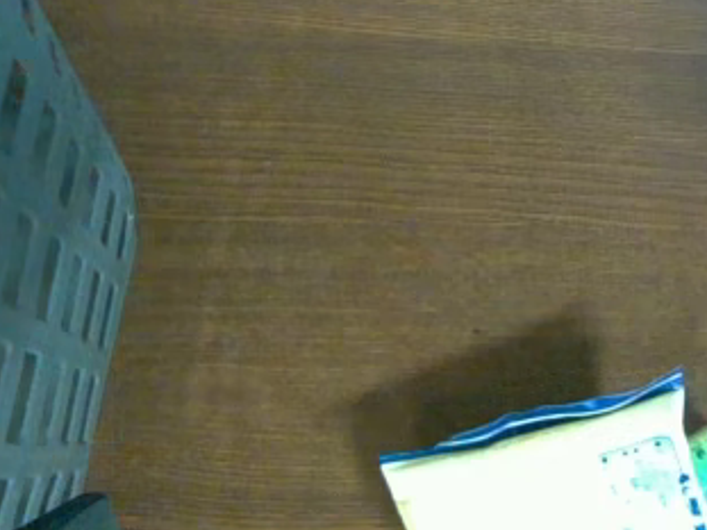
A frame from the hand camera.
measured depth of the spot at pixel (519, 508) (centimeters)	30
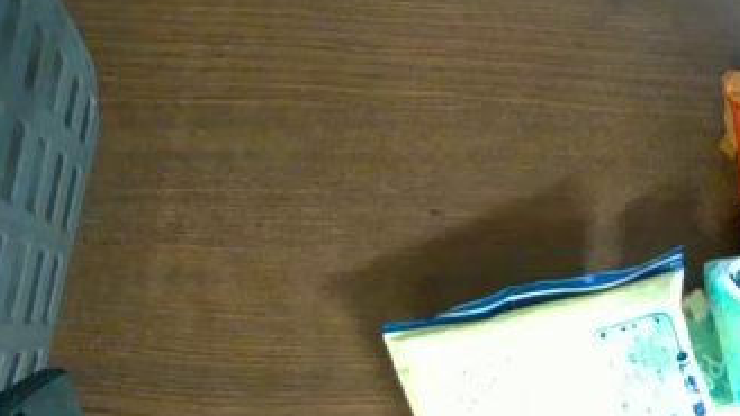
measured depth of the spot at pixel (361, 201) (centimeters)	37
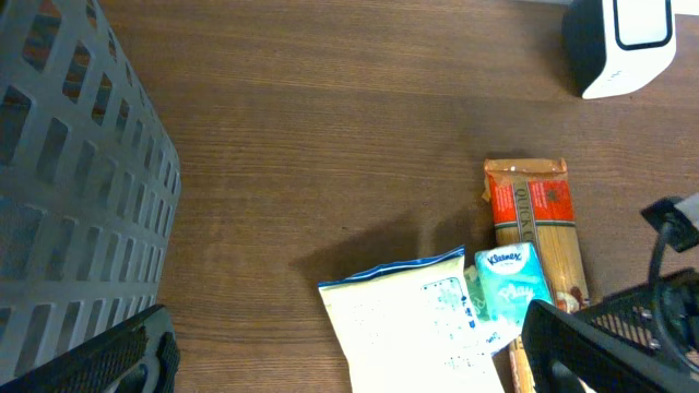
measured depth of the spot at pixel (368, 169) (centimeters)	38
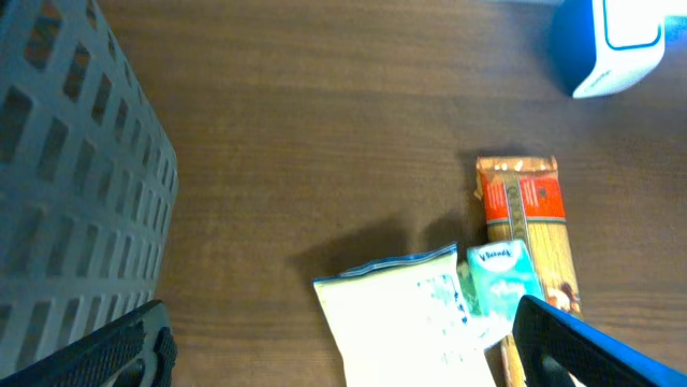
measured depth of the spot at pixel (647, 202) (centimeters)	41
